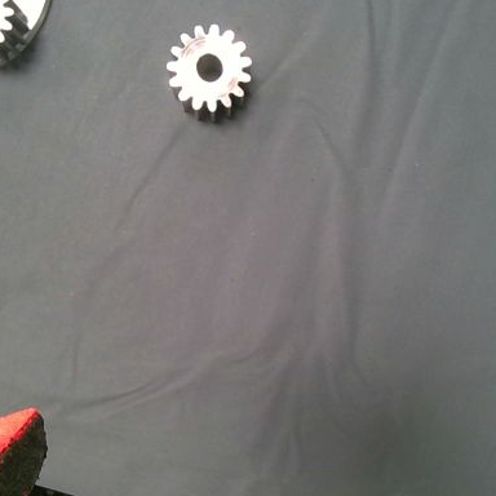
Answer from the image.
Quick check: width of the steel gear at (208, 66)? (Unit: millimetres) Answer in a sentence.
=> In reality, the steel gear at (208, 66) is 42 mm wide.
